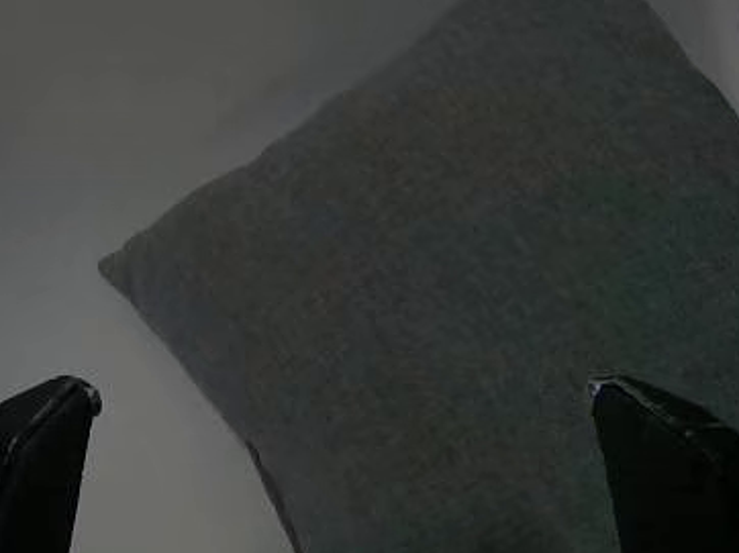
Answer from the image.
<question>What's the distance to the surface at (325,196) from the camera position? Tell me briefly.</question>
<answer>Roughly 35.1 centimeters.</answer>
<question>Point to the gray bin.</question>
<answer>I can't find the gray bin in this picture.</answer>
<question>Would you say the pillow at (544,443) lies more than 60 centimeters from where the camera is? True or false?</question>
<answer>False.</answer>
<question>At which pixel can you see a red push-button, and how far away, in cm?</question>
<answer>I don't see a red push-button.</answer>
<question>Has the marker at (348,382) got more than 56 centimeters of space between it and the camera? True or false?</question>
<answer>I can't see the marker here.</answer>
